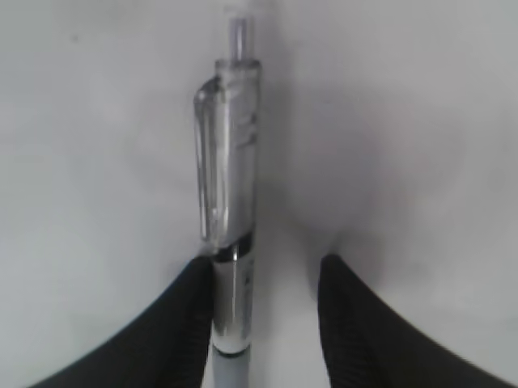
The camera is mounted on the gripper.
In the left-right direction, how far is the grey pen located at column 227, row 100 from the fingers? 0.010 m left.
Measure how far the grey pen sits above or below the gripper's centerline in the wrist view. 0.057 m up.
